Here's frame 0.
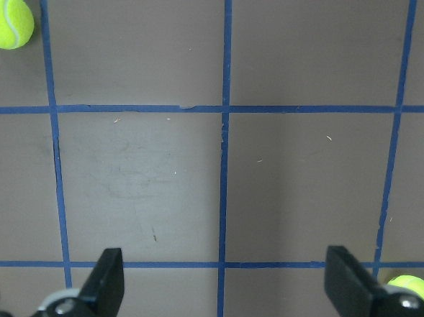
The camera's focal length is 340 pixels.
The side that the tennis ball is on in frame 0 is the left.
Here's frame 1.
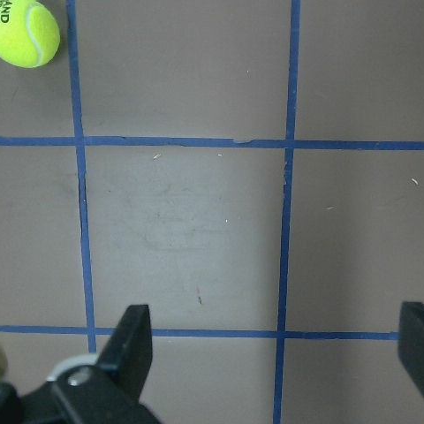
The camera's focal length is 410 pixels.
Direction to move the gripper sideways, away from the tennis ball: right.
